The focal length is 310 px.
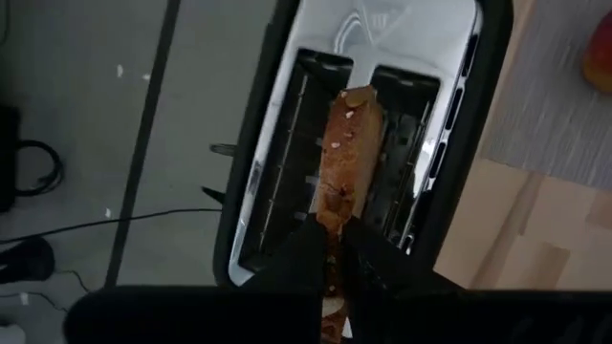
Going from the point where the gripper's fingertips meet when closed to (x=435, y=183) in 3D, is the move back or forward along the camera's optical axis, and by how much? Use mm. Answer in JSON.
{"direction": "forward", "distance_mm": 40}

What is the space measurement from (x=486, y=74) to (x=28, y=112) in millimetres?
2167

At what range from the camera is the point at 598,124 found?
0.275m

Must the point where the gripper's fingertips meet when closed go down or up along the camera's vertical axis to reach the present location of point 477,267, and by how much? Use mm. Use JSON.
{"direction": "down", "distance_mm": 74}

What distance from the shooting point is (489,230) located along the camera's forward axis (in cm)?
30.5

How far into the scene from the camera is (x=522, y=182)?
0.295 m

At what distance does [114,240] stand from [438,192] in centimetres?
172.4

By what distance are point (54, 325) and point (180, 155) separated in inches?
49.02

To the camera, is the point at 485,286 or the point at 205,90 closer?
the point at 485,286

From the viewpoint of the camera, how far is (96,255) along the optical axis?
1.547m

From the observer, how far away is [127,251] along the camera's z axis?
1.484 meters

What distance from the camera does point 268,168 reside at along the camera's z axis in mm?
170

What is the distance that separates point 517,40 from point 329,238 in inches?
12.28

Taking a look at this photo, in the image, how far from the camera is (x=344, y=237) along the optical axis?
3.50 inches

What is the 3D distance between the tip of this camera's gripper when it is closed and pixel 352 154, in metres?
0.030

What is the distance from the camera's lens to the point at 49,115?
157.6 centimetres

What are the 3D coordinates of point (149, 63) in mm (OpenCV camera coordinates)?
(-715, -502, 1384)

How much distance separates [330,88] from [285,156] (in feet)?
0.148

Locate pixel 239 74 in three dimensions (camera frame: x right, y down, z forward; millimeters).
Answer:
(-280, -411, 1258)

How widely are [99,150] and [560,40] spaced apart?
1744 mm

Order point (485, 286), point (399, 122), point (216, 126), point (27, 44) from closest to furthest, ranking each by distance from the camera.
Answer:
1. point (399, 122)
2. point (485, 286)
3. point (216, 126)
4. point (27, 44)

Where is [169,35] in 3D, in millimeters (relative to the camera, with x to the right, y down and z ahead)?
(-608, -610, 1348)

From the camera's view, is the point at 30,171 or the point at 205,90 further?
the point at 30,171

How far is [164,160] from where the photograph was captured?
54.75 inches

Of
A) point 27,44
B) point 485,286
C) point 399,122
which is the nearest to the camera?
point 399,122

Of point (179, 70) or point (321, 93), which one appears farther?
point (179, 70)

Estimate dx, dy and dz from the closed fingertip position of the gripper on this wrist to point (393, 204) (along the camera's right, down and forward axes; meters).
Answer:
(0.032, -0.005, 0.044)
